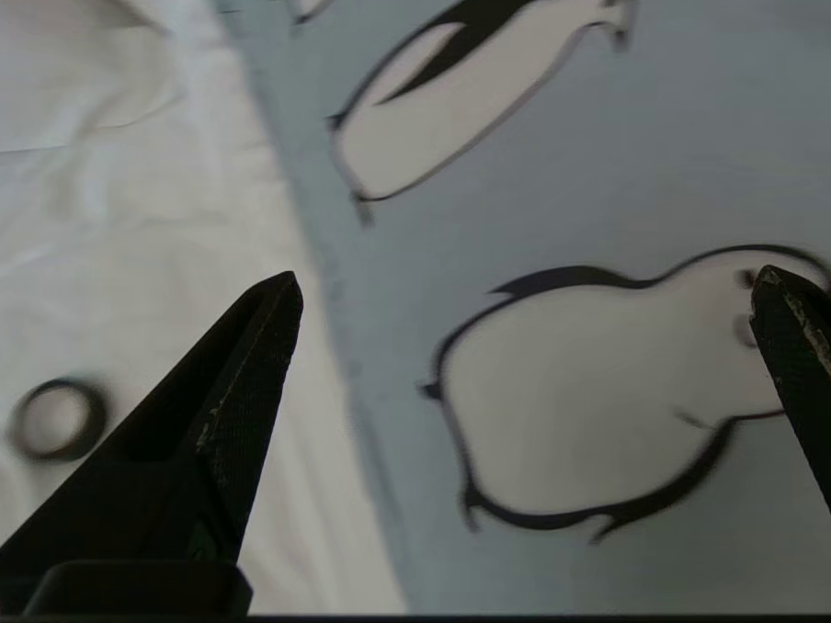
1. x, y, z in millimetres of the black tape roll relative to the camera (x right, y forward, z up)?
-270, 397, -59
